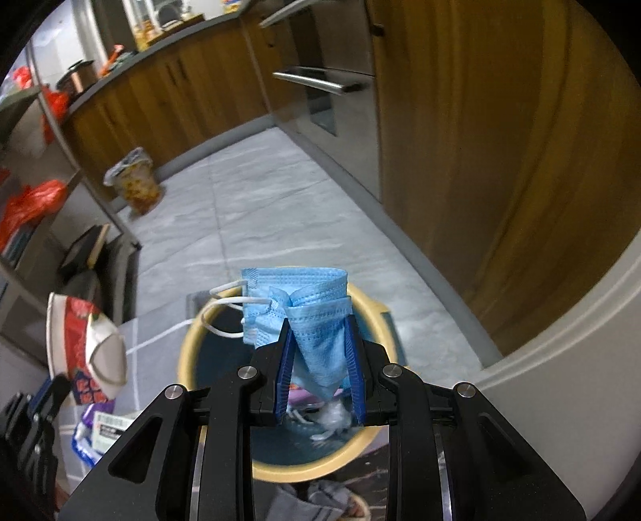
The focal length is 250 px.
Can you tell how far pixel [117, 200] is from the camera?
About 1.126 meters from the camera.
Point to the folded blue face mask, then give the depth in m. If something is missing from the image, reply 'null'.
[307, 308], 0.109 meters
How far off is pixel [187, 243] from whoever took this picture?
Roughly 0.813 meters.
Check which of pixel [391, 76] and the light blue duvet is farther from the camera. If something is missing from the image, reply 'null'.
null
